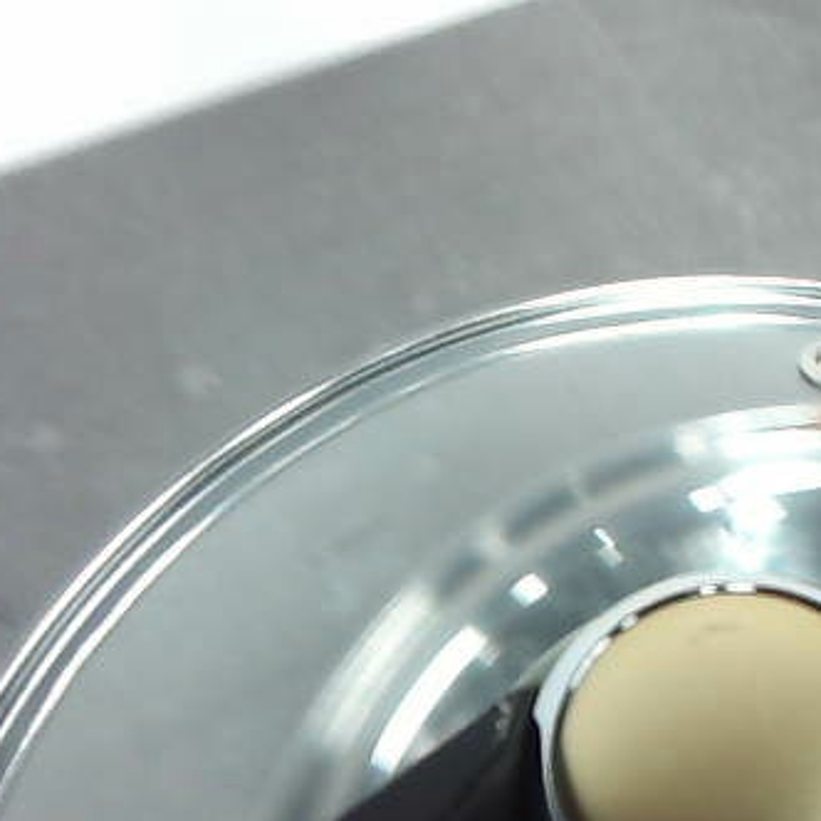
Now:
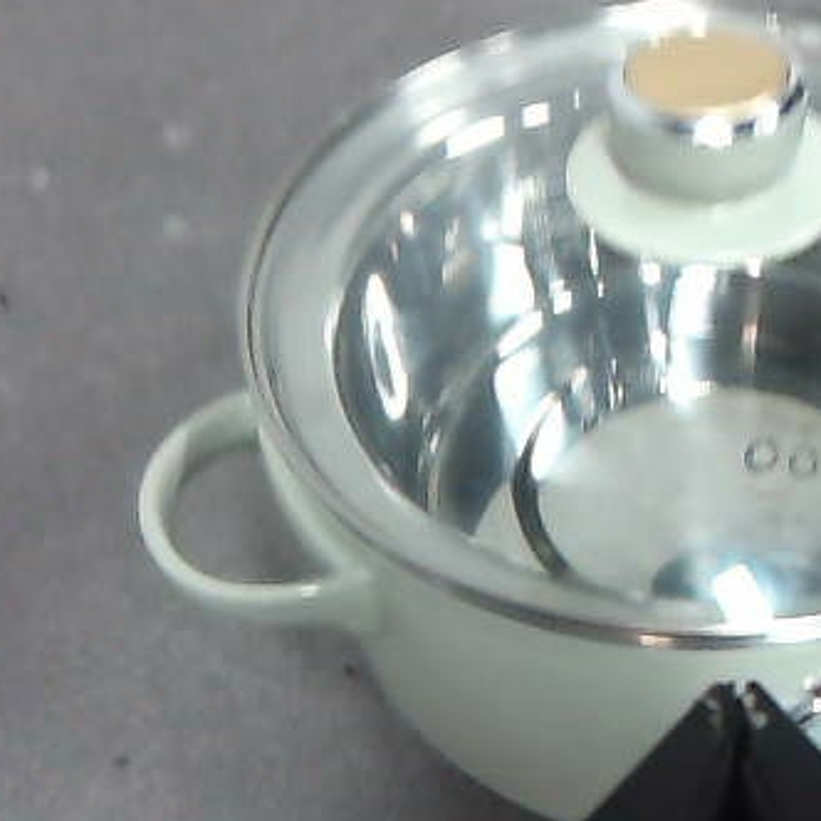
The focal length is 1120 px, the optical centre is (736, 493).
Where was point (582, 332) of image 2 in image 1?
hidden
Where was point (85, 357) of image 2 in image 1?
hidden
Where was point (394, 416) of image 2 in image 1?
out of view
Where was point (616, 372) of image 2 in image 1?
hidden
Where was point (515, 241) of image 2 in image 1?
hidden
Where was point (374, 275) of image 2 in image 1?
hidden
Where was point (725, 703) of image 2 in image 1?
on the gripper
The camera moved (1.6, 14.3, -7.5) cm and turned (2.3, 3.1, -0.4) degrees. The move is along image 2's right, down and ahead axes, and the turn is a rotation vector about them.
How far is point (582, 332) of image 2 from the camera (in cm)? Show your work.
Match in image 1: hidden, so can't triangulate
Depth by eye ≈ 38.4 cm
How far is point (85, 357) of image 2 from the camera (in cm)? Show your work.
Match in image 1: hidden, so can't triangulate
Depth by eye ≈ 46.8 cm
